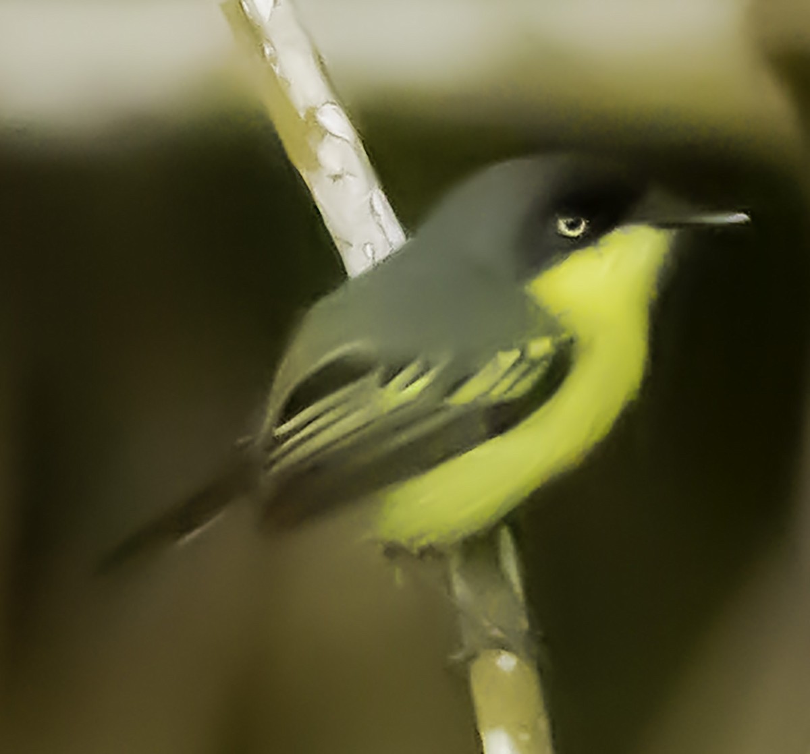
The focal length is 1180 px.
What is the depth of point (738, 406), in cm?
15.7
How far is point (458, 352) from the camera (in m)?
0.151
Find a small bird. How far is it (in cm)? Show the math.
Position in the image: (465, 357)
Endpoints: (105, 562), (673, 197)
Size in the image = √((673 - 105)² + (562 - 197)²) = 675 px
Real size ≈ 8.7 cm
Depth = focal length × real size / size in the image = 1180 × 8.7 / 675 = 15.2 cm
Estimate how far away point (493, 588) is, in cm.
15.3
